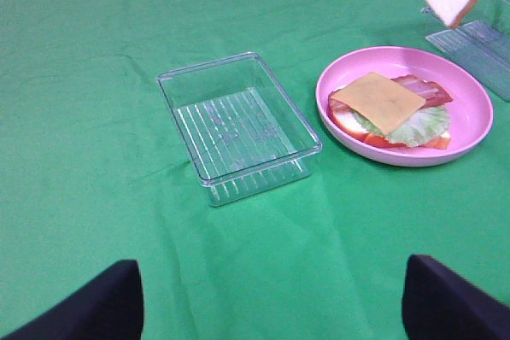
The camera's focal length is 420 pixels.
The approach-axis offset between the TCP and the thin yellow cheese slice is 0.408 metres.
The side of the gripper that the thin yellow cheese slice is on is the right.
